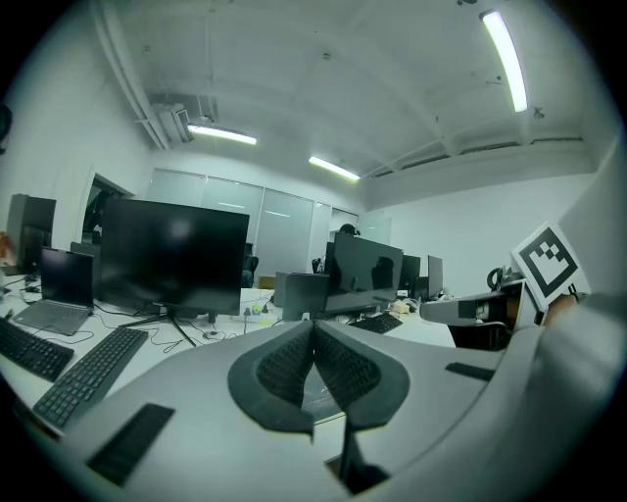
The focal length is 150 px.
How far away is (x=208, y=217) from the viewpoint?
1.475 ft

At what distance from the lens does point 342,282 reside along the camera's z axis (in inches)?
26.95

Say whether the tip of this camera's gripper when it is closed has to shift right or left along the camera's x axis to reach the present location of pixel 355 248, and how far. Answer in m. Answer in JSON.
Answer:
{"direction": "right", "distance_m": 0.202}

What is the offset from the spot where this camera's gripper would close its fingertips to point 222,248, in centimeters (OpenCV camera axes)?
(-31.9, -5.0, 36.1)

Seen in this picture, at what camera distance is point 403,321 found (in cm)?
83.8

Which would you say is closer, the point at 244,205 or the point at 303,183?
the point at 244,205

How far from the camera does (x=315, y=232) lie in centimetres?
379.3

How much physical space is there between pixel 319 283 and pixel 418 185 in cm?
389.1

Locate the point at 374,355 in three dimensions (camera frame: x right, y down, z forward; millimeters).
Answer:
(29, 51, 58)

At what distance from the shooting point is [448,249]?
2363mm

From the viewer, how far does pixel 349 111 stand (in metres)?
2.186

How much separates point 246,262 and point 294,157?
3138 mm

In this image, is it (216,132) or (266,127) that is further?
(266,127)

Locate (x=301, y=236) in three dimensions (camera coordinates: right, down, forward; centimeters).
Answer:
(-27.9, -26.0, 359.6)

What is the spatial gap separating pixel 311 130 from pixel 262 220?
230.3 cm

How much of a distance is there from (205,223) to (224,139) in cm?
369.9

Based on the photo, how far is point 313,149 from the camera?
11.439 feet

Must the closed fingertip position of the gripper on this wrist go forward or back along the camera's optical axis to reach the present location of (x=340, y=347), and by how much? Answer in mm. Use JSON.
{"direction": "back", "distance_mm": 33}

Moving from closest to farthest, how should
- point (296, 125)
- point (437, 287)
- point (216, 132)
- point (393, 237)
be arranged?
1. point (437, 287)
2. point (216, 132)
3. point (296, 125)
4. point (393, 237)

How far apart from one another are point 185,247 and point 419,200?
4126 mm

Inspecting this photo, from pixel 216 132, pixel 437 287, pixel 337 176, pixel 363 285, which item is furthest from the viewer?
pixel 337 176

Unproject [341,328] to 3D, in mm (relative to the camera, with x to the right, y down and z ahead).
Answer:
(19, 53, 89)

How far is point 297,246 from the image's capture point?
354.5 cm

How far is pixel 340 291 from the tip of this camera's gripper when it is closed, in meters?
0.606

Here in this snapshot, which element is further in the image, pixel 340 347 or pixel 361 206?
pixel 361 206

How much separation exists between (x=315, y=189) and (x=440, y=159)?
127.36 inches

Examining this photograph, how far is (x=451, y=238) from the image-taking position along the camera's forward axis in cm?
233.4
